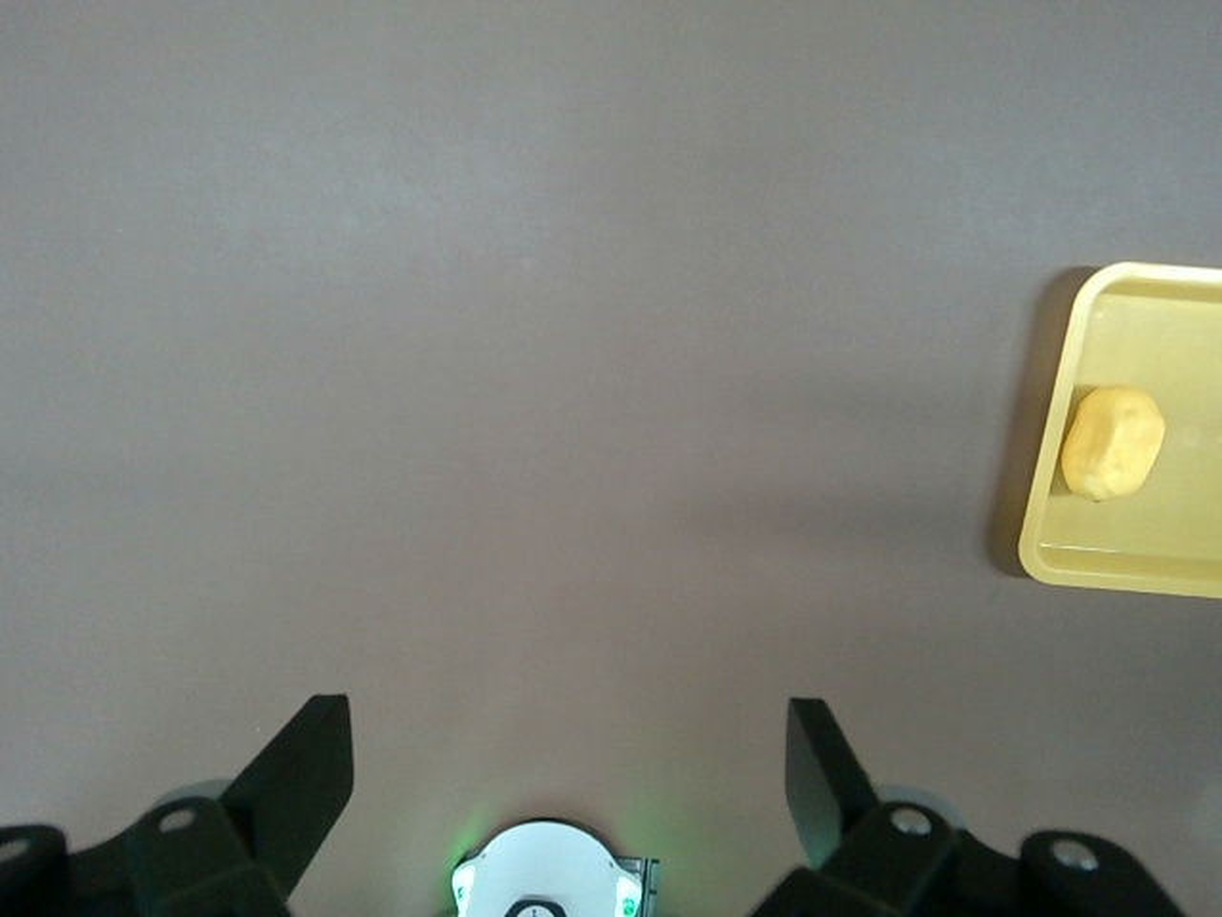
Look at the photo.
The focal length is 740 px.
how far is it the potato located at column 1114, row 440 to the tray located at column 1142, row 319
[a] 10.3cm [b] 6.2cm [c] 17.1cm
[a] 10.3cm
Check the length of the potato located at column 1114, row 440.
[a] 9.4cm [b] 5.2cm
[a] 9.4cm
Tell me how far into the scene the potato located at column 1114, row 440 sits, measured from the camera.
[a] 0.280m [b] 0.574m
[b] 0.574m
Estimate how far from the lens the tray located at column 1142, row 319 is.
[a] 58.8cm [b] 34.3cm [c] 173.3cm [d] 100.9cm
[a] 58.8cm
